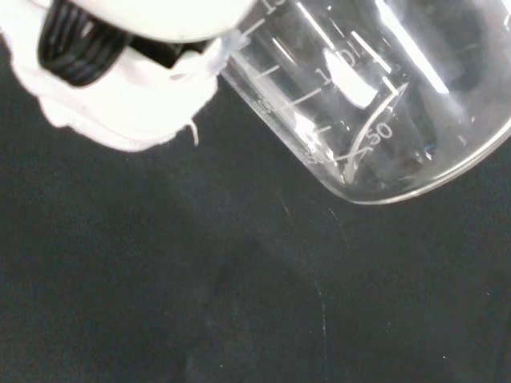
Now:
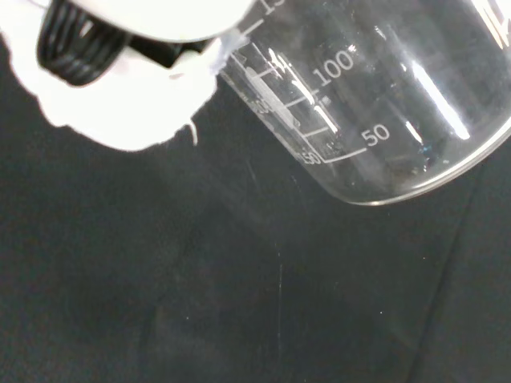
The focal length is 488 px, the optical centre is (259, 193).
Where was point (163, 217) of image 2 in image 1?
[190, 256]
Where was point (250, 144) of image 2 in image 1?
[281, 176]
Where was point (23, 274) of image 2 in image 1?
[44, 320]
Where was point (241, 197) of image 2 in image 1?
[274, 232]
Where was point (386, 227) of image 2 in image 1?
[440, 260]
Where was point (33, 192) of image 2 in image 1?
[54, 234]
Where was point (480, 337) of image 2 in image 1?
out of view
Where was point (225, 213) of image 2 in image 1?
[258, 250]
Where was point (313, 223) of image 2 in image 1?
[356, 258]
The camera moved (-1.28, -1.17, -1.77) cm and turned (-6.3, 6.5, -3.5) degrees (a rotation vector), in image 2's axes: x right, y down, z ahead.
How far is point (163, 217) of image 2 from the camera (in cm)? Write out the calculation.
Same point in image 1: (190, 256)
Lens distortion: small
Corrected for the turn = (190, 256) rotated by (6.3, -6.5, 3.5) degrees = (131, 197)
Parallax in x = 131 - 163 = -32 px
Pixels from centre = 131 - 259 = -128 px
Depth = (focal length × move right - pixels from centre × move ahead) / parallax = (488 × (-1.28) - (-128) × (-1.77)) / (-32) = (-624.64 - 226.56) / (-32) = -851.2 / (-32) = 26.6 cm
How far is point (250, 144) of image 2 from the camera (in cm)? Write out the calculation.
Same point in image 1: (281, 176)
Lens distortion: small
Corrected for the turn = (281, 176) rotated by (6.3, -6.5, 3.5) degrees = (228, 121)
Parallax in y = 121 - 144 = -23 px
Pixels from centre = 121 - 193 = -72 px
Depth = (focal length × move down - pixels from centre × move ahead) / parallax = (488 × (-1.17) - (-72) × (-1.77)) / (-23) = (-570.96 - 127.44) / (-23) = -698.4 / (-23) = 30.4 cm
